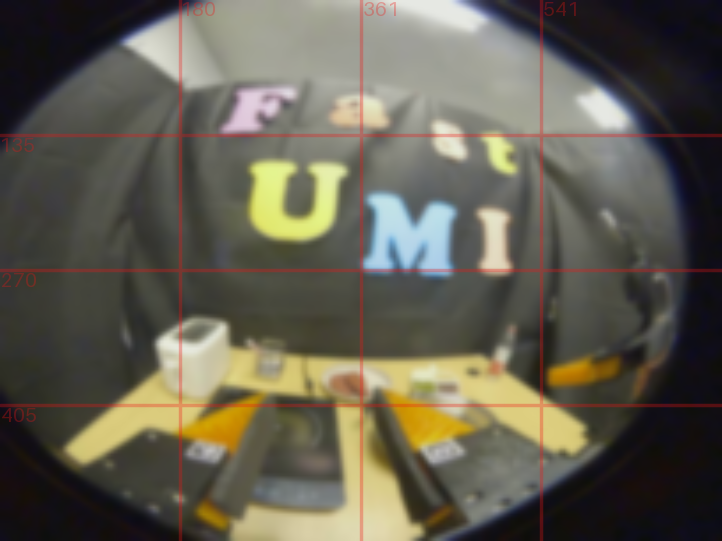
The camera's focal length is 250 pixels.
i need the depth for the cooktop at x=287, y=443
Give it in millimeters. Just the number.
323
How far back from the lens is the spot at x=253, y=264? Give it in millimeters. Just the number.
777
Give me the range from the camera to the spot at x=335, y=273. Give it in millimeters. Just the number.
839
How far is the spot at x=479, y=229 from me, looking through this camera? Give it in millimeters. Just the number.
942
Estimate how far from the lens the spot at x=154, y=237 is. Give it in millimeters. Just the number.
673
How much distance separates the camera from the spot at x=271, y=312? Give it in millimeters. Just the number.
808
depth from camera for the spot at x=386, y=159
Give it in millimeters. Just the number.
828
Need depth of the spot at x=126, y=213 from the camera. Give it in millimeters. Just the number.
596
